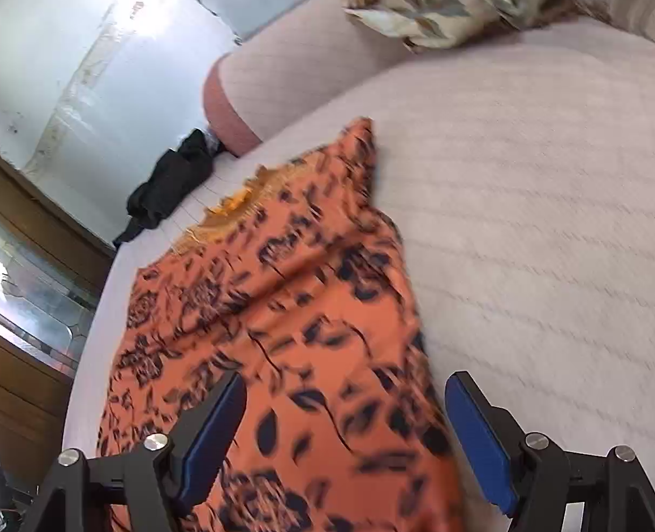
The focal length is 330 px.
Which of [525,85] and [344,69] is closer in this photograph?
[525,85]

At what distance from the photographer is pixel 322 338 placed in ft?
0.687

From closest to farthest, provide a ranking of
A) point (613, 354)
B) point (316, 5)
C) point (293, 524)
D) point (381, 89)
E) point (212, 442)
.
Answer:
point (212, 442), point (613, 354), point (293, 524), point (381, 89), point (316, 5)

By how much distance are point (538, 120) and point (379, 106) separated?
252 millimetres

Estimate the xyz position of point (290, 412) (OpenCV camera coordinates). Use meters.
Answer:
(-0.023, 0.090, 0.189)

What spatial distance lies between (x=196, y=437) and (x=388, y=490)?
0.105 metres

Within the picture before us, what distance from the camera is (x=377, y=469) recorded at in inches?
5.45

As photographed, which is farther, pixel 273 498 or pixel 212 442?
pixel 273 498

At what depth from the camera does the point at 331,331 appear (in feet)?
0.683

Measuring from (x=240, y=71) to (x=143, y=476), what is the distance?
0.760 m

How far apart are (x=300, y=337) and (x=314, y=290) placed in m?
0.037

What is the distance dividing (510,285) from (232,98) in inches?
27.15

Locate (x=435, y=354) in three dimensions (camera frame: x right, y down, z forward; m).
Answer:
(0.061, 0.050, 0.175)

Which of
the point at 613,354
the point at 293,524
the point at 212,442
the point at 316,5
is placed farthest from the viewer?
the point at 316,5

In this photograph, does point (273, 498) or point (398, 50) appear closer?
point (273, 498)

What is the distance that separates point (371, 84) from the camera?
1.702ft

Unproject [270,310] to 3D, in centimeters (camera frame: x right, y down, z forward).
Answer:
(-4.5, 3.5, 25.4)

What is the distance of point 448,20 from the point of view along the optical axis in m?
0.371

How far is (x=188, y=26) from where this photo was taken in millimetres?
723

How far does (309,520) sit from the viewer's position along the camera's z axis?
0.142m

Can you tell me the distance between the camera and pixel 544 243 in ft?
0.564

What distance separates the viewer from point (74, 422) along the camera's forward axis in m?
0.436

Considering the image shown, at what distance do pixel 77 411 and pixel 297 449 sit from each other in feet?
1.858
